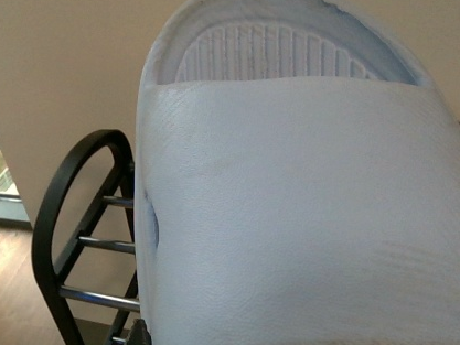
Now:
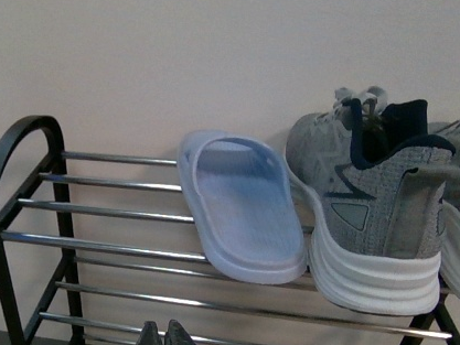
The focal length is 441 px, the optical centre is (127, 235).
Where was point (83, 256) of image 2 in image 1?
hidden
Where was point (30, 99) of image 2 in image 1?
[91, 102]
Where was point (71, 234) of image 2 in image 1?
hidden
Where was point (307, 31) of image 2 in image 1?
out of view
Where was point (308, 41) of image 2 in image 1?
out of view
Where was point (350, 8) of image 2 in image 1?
out of view
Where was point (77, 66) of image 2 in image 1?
[143, 63]
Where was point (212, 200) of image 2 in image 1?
hidden
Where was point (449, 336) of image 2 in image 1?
out of view
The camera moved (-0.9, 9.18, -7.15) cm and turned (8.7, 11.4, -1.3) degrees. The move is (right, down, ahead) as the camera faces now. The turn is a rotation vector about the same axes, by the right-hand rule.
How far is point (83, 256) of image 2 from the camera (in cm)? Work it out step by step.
In image 1: hidden, so can't triangulate
Estimated depth: about 63.0 cm
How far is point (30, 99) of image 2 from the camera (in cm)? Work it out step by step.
In image 1: (91, 102)
Lens distortion: small
With the camera's turn undone = (91, 102) rotated by (-8.7, -11.4, 1.3) degrees = (5, 167)
Shift in y = 167 - 99 = 68 px
Pixels from centre = 167 - 235 = -68 px
Depth = (focal length * move down - pixels from centre * move ahead) / shift = (441 * 9.18 - (-68) * (-7.15)) / 68 = (4048.38 - 486.2) / 68 = 3562.18 / 68 = 52.4 cm
